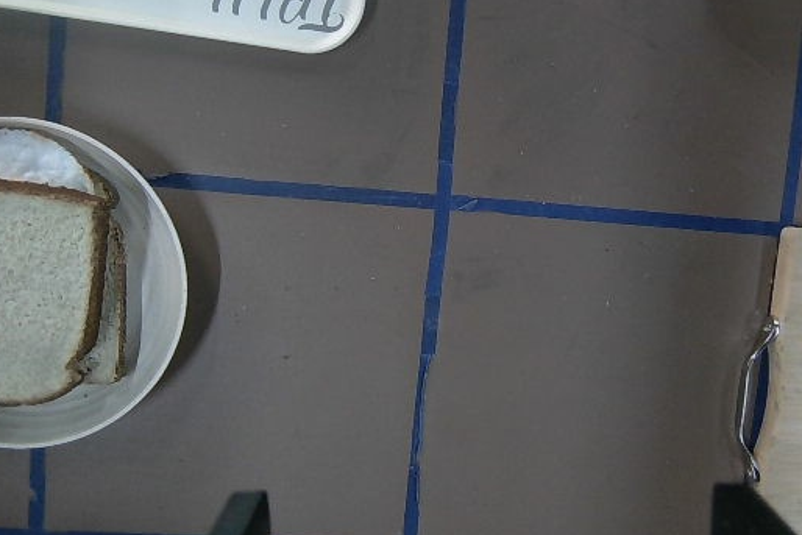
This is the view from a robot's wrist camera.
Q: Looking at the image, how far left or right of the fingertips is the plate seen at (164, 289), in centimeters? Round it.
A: left 18
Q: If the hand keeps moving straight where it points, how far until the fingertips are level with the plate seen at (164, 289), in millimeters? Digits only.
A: 289
